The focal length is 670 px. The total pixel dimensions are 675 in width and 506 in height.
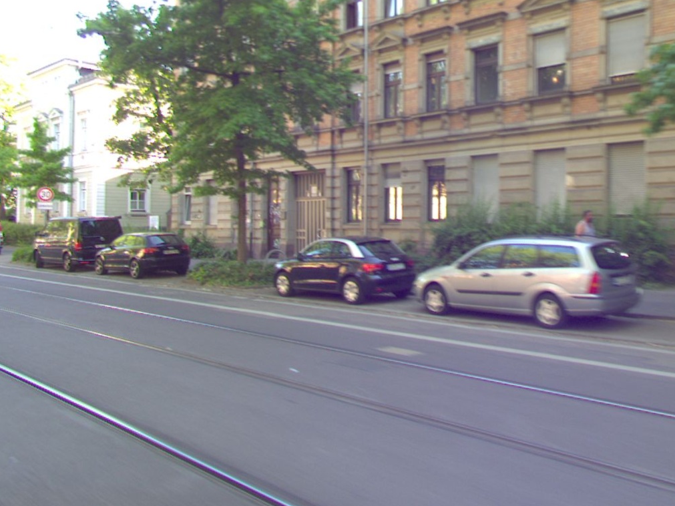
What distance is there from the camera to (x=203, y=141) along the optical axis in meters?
17.7

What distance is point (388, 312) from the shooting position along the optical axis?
13.8m

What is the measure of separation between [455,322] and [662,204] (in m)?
6.42

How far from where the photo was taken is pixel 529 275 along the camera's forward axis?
10.9 metres

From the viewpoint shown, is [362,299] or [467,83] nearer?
[362,299]

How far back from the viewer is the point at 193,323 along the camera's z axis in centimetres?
1134

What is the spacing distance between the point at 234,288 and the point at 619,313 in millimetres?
10926

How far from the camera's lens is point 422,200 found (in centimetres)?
2186

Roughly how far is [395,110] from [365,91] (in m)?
1.57

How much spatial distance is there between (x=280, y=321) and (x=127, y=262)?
12.1 metres

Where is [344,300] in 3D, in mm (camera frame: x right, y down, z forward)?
(197, 980, 14616)

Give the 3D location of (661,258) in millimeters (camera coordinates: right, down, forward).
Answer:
(7389, 157, 14389)

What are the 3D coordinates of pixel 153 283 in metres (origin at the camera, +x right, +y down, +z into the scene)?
(-5.73, 0.90, 22.33)

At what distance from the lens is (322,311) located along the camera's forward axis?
14144 millimetres

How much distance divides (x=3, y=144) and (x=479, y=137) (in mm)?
43342

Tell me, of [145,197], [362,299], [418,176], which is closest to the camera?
[362,299]

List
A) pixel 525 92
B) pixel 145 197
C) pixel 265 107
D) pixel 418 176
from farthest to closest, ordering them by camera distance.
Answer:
pixel 145 197, pixel 418 176, pixel 265 107, pixel 525 92

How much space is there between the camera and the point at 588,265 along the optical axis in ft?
37.3

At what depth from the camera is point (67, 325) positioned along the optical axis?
37.1 ft

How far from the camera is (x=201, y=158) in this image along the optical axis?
1883 cm

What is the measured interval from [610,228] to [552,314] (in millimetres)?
5984

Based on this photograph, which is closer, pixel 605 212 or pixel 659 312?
pixel 659 312

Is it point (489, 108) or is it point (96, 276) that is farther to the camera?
point (96, 276)
